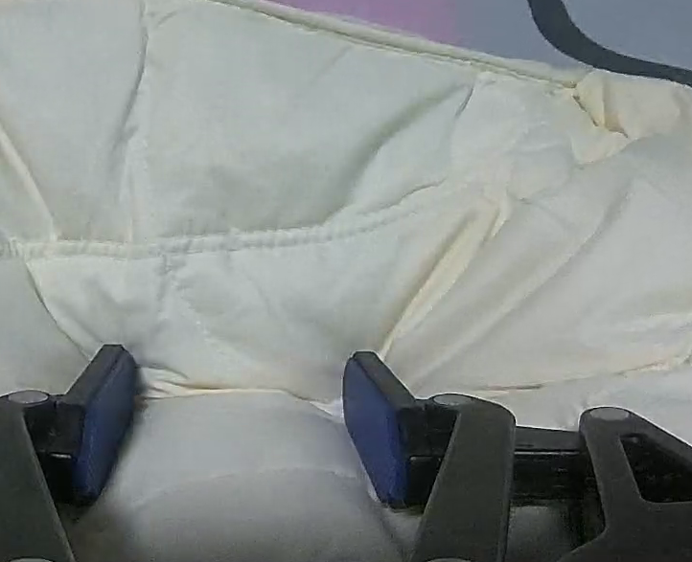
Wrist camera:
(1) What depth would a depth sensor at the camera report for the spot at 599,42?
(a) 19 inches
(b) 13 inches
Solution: (b)
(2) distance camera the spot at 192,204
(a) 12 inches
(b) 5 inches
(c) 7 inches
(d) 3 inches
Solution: (b)
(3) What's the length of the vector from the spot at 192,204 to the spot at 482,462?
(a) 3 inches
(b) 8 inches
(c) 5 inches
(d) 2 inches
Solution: (a)
